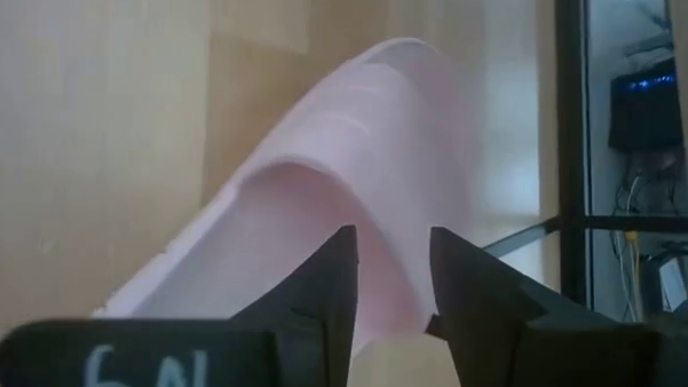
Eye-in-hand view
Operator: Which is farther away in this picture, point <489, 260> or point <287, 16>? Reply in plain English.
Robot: My answer is point <287, 16>.
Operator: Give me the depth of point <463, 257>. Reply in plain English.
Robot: Point <463, 257> sits about 0.082 m away.
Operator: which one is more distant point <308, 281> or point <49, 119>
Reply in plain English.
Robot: Point <49, 119> is more distant.
